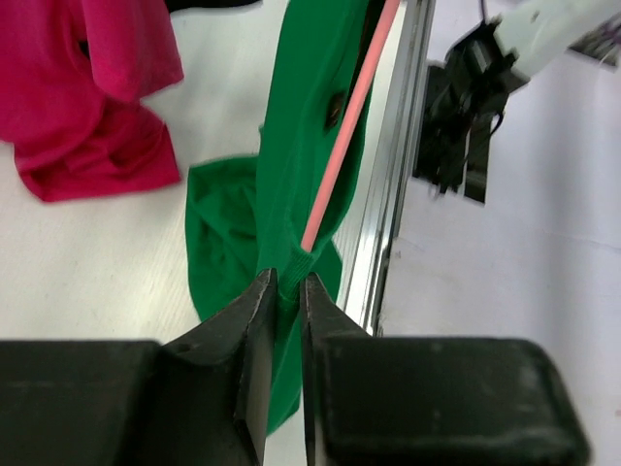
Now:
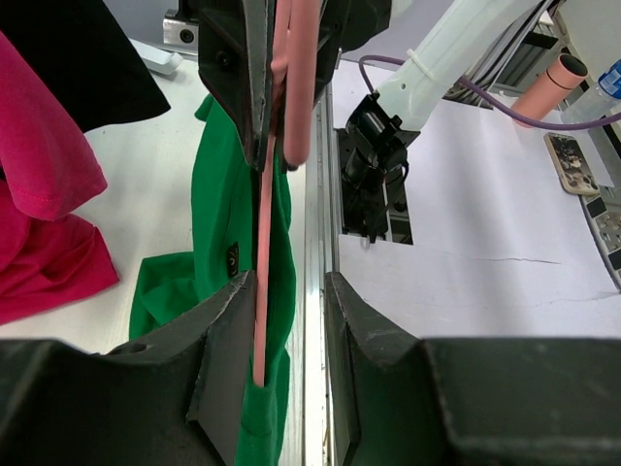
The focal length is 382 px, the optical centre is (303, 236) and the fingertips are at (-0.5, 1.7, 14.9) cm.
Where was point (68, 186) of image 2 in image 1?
[147, 69]
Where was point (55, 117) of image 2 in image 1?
out of view
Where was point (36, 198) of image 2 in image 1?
[115, 75]
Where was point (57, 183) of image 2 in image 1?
[138, 63]
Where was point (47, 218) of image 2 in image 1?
[123, 99]
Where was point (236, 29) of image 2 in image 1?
out of view
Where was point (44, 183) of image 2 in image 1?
[125, 59]
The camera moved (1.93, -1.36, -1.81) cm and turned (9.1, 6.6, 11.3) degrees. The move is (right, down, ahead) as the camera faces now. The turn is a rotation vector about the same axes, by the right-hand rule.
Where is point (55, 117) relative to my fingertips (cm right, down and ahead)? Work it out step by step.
In image 1: out of view, so can't triangulate
Depth by eye ≈ 28.6 cm
Right of the camera ≈ -18.8 cm
Down from the camera ≈ -9.0 cm
Offset = (right, down, depth) - fingertips = (-18.8, -9.0, 28.6) - (-0.5, 1.7, 14.9) = (-18.3, -10.7, 13.7) cm
Would the fingertips close on that exact spot? no
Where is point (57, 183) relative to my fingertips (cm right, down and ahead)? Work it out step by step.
In image 1: (138, 63)
Lens distortion: small, but the parallax is too slight for a reliable depth
Depth by eye ≈ 30.2 cm
Right of the camera ≈ -19.7 cm
Down from the camera ≈ -4.2 cm
Offset = (right, down, depth) - fingertips = (-19.7, -4.2, 30.2) - (-0.5, 1.7, 14.9) = (-19.2, -5.9, 15.3) cm
Would the fingertips close on that exact spot? no
